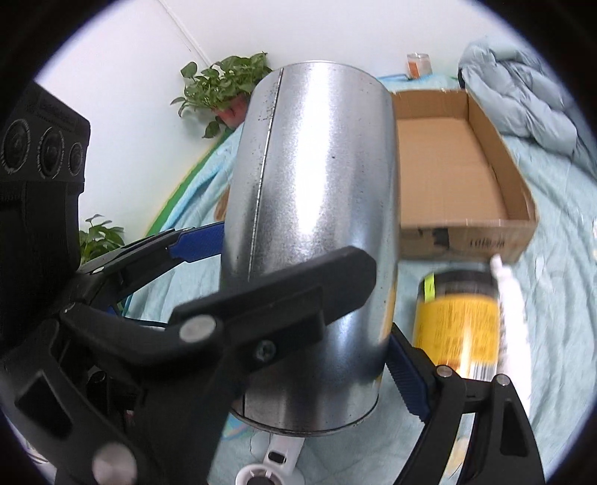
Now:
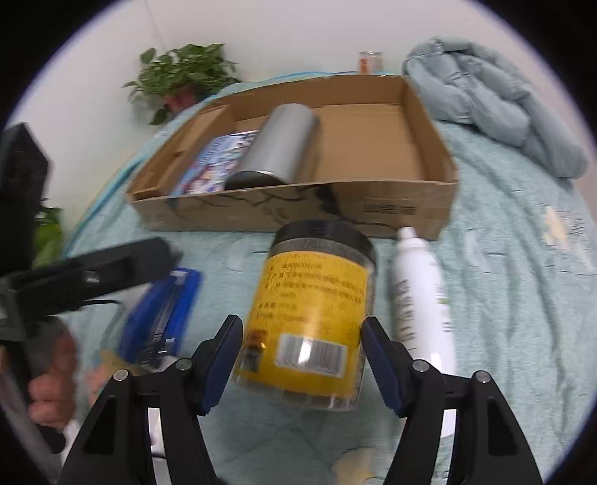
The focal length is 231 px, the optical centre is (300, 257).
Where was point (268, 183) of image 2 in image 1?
hidden
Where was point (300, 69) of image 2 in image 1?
hidden
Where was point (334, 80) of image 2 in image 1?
[402, 95]
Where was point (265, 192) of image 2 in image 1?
hidden
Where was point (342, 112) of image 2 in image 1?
[415, 128]
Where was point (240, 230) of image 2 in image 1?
hidden
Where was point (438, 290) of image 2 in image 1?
[522, 312]
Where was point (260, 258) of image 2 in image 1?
hidden
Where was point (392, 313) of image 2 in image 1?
hidden
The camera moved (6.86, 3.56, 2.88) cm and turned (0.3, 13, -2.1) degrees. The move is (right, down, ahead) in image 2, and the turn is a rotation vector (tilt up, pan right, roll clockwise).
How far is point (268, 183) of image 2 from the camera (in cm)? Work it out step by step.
In image 1: hidden, so can't triangulate
Depth by eye ≈ 19.6 cm
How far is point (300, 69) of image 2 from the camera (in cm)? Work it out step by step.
In image 1: hidden, so can't triangulate
Depth by eye ≈ 70.2 cm
